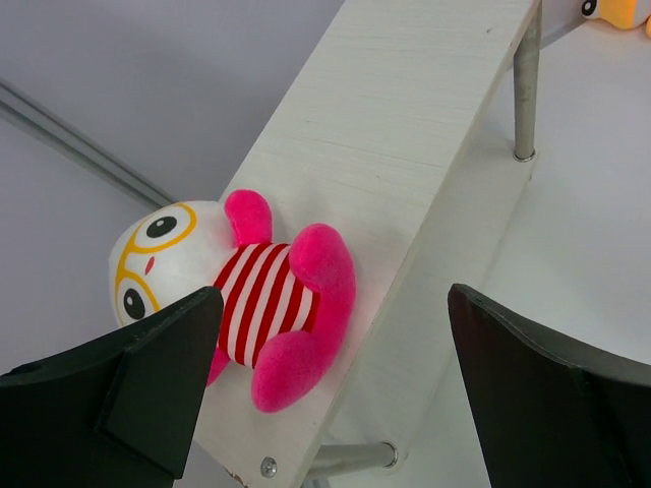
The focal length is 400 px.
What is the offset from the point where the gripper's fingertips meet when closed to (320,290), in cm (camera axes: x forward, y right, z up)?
(9.5, -0.7, -0.9)

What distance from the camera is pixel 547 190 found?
615mm

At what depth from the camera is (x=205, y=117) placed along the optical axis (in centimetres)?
62.1

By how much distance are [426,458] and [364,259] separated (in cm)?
37.8

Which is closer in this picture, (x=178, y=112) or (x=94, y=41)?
(x=94, y=41)

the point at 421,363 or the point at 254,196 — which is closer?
the point at 254,196

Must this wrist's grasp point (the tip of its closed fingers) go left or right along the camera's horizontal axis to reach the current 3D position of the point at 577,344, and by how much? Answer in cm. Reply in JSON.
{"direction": "right", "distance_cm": 5.4}

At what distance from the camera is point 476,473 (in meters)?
0.501

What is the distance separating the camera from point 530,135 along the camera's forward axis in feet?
1.770

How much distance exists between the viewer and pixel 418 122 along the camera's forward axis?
0.329 m

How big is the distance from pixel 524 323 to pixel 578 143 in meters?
0.653

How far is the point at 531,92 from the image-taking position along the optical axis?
46.9 centimetres

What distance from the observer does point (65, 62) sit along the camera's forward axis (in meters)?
0.493

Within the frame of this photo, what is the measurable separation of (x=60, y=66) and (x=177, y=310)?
53.9cm

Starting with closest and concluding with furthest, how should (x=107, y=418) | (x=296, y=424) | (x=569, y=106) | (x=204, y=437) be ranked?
(x=107, y=418) < (x=296, y=424) < (x=204, y=437) < (x=569, y=106)

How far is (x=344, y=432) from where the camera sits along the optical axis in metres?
0.525

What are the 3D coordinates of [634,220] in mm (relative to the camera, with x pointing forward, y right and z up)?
(548, 424, 34)

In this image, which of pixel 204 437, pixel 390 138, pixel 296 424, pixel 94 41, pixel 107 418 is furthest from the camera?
pixel 94 41

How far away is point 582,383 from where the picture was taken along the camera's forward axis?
0.068 meters

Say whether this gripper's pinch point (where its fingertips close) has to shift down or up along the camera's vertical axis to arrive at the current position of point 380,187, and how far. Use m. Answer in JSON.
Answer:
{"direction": "up", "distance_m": 0.064}

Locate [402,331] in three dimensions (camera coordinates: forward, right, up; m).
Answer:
(0.549, 0.099, -0.121)

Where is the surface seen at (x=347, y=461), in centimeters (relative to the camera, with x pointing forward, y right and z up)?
(36.1, 1.5, -19.8)

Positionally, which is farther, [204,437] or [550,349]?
[204,437]

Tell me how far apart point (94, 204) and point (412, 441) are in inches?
20.96

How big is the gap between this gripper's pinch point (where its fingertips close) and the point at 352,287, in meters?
0.114

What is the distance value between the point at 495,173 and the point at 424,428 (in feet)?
1.255

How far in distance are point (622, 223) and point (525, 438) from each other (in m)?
0.596
